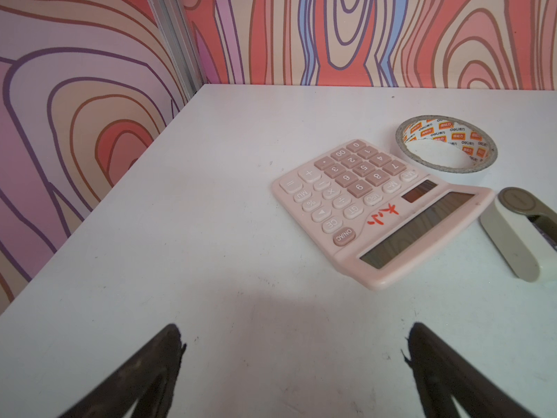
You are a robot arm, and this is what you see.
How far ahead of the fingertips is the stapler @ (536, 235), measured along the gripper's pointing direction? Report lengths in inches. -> 3.0 inches.
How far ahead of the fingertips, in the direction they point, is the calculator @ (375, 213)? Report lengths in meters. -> 0.099 meters or so.
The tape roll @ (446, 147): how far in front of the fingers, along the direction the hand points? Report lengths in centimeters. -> About 19.4 centimeters, forward only.
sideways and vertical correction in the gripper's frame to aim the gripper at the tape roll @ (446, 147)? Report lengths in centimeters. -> It's 17.1 centimeters right and 2.5 centimeters up.
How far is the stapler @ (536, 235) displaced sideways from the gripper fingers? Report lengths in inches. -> Close to 6.8 inches right.
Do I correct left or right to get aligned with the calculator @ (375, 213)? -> Right, I think.
